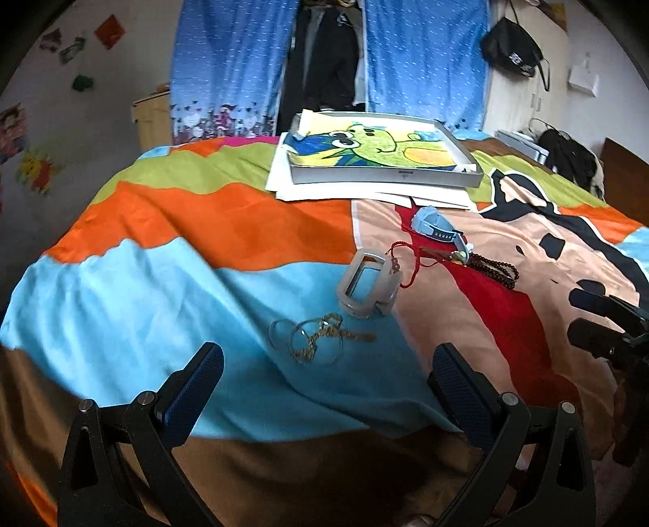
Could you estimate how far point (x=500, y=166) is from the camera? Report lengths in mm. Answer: 488
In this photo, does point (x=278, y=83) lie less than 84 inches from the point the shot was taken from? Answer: yes
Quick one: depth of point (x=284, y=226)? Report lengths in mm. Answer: 300
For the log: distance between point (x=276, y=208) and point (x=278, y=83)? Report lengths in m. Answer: 0.983
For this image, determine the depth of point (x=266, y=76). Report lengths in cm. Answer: 84.8
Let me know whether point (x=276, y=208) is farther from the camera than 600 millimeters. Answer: no
